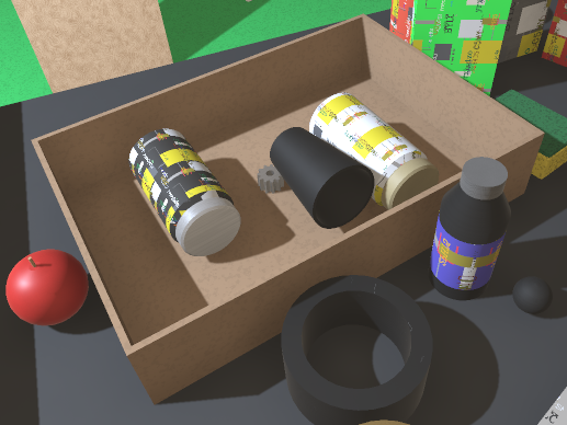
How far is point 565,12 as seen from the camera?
2.059ft

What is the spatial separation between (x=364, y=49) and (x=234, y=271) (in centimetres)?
32.4

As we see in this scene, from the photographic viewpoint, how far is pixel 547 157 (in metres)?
0.52

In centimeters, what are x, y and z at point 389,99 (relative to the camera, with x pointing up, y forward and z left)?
(13.1, 64.2, -12.2)

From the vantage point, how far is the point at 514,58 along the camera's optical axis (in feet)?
2.24

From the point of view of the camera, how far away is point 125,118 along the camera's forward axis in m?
0.55

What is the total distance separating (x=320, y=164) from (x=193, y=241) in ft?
0.41

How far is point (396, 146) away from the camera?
497mm

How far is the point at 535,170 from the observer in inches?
21.34

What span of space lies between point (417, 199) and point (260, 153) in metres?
0.21

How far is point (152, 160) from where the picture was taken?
512 mm

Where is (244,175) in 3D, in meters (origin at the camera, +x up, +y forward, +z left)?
(0.038, 0.574, 0.040)

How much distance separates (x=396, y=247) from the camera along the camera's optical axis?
1.530ft

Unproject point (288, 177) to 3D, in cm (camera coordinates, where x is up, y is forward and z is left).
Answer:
(3.1, 50.3, -0.5)

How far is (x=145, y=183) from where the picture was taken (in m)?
0.51
